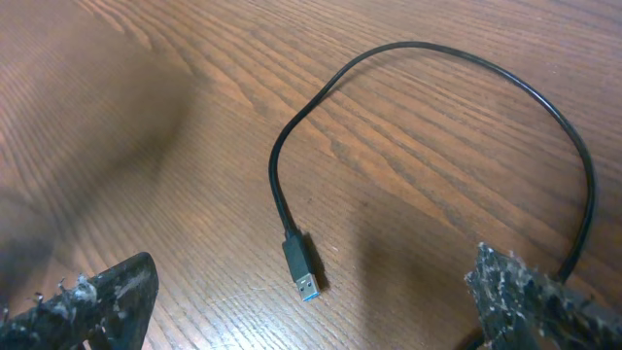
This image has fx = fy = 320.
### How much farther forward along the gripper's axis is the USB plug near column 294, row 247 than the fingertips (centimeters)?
Approximately 9.0 cm

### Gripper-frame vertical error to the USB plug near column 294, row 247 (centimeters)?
Down: 5.4 cm

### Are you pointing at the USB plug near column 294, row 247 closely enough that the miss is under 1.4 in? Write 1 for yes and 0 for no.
0

